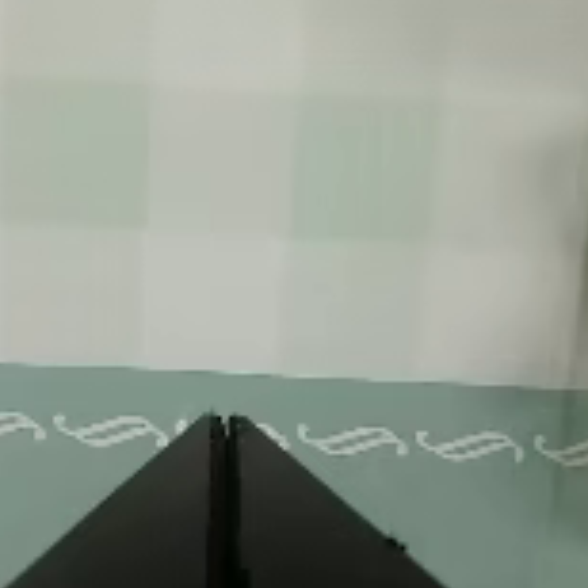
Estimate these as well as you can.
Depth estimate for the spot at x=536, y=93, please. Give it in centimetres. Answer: It's about 25.5 cm away.
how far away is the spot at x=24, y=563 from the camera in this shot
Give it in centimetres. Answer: About 26.6 cm from the camera.
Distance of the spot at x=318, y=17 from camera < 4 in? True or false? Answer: False.
